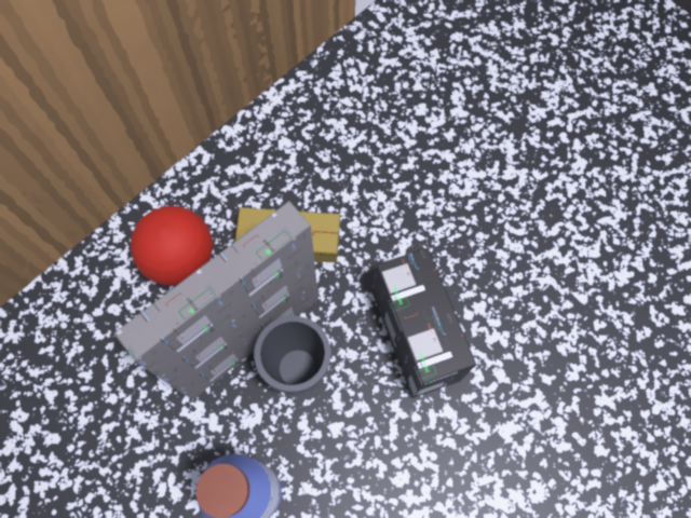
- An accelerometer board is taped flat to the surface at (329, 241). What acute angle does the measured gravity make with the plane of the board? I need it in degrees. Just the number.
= 90
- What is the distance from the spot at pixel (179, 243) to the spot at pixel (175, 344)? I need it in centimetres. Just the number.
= 13
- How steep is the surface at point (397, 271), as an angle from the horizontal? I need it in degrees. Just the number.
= 0
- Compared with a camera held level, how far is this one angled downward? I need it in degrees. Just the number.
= 71
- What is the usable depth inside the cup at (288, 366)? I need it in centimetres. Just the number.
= 6
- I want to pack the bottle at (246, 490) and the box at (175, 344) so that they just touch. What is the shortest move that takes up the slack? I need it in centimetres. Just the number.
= 6
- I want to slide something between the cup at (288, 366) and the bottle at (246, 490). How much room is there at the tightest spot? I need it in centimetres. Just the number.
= 5
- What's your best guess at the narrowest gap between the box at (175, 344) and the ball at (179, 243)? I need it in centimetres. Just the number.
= 5
